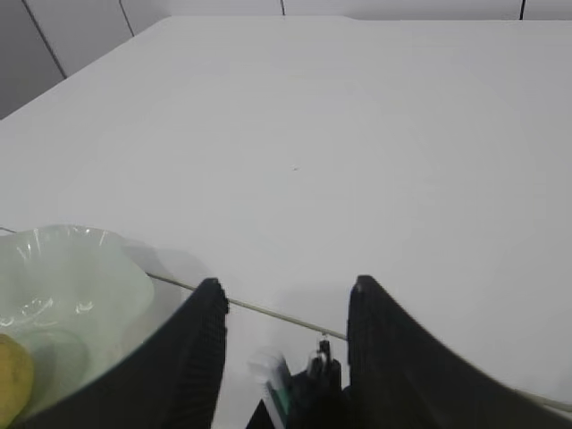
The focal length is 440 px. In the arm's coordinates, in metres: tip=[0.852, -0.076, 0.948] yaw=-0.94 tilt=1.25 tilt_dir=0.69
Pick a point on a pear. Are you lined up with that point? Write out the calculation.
Pear: pixel (12, 376)
Going straight down, the gripper lands at: (306, 378)
Error right in the picture ≈ -0.196 m
Error up in the picture ≈ 0.060 m
Picture right, in the arm's axes = (cos(yaw), sin(yaw)) = (cos(-0.94), sin(-0.94)) = (0.590, -0.808)
Picture up, in the arm's axes = (-sin(yaw), cos(yaw)) = (0.808, 0.590)
Move = error right * picture right + error up * picture up = -0.196 * (0.590, -0.808) + 0.060 * (0.808, 0.590) = (-0.067, 0.194) m
Target = tip + move = (0.852, -0.076) + (-0.067, 0.194) = (0.785, 0.118) m
Length of the move = sqrt((-0.067)^2 + 0.194^2) = 0.205 m
Lined up (within 0.02 m)? 0.205 >= 0.02, so no
